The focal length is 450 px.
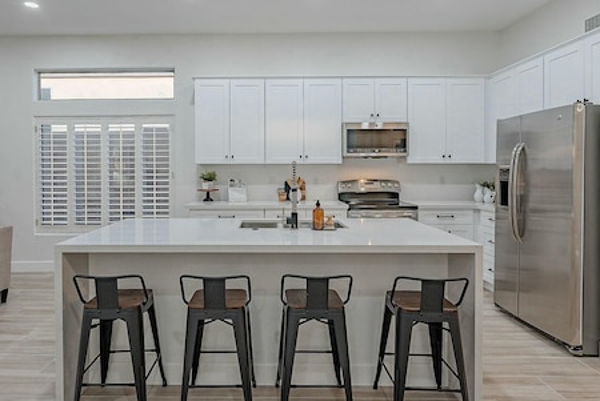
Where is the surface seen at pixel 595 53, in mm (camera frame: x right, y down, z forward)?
(2333, -1172, 3705)

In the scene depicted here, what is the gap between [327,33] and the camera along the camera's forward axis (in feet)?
19.0

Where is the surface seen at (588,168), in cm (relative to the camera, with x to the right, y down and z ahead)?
(206, -24, 341)

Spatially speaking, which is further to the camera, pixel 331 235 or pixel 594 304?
pixel 594 304

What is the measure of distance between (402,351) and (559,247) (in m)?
1.86

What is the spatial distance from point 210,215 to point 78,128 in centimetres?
221

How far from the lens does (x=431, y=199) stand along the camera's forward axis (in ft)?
19.9

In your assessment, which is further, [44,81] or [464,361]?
[44,81]

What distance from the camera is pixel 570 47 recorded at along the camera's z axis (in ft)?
13.2

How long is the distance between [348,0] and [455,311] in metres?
3.44

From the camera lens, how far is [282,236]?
8.90 ft

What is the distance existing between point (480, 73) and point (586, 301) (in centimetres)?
339

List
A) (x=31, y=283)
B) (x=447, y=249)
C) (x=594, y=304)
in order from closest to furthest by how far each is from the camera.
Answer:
(x=447, y=249), (x=594, y=304), (x=31, y=283)

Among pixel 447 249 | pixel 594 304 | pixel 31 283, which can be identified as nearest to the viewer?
pixel 447 249

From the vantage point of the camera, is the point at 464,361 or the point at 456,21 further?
the point at 456,21

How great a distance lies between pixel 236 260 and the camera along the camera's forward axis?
2826 mm

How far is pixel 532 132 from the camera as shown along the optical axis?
12.7 ft

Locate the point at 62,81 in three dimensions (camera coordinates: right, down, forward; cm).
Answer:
(-321, -160, 580)

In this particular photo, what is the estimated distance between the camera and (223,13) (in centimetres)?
491

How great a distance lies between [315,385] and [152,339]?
103 cm

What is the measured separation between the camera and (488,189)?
5.70 m

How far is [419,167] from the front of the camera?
19.7 feet

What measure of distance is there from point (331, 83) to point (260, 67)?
0.96 meters
